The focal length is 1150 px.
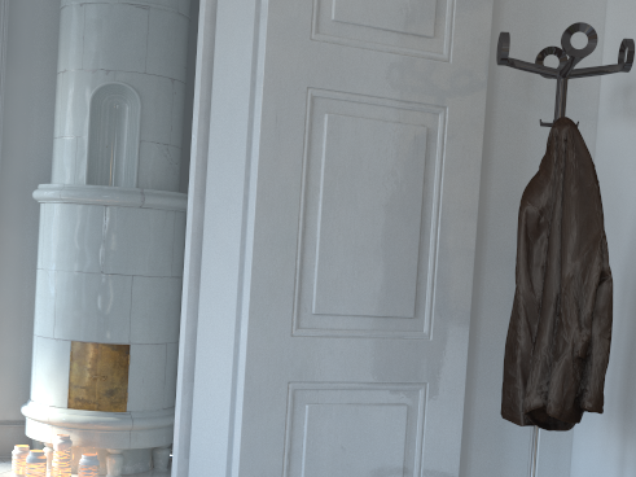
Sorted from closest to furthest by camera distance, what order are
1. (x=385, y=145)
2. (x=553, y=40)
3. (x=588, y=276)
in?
(x=588, y=276) → (x=385, y=145) → (x=553, y=40)

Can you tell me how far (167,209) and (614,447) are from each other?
8.79ft

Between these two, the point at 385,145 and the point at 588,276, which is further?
the point at 385,145

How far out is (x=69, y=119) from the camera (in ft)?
17.5

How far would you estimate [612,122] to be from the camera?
336 cm

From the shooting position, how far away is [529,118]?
3275 mm

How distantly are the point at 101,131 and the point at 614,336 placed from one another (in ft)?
9.42

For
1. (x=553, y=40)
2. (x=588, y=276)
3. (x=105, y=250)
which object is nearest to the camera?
(x=588, y=276)

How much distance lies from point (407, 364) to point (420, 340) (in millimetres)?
74

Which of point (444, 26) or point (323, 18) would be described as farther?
point (444, 26)

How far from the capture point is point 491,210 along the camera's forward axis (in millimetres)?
3214

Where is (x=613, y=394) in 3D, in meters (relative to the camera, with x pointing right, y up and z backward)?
(0.83, -0.44, -3.27)

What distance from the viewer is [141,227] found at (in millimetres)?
5243

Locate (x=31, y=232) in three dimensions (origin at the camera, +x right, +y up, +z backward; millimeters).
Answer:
(-1416, 30, -5621)

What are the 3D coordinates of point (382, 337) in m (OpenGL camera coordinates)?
(0.16, -0.25, -2.94)

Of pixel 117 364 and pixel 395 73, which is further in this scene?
pixel 117 364

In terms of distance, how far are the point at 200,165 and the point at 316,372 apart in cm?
65

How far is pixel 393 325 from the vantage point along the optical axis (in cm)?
296

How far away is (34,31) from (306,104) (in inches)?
126

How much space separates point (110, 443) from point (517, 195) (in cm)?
265

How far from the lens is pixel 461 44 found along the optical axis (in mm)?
3044

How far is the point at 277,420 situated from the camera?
2.78 m

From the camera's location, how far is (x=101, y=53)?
5264 mm
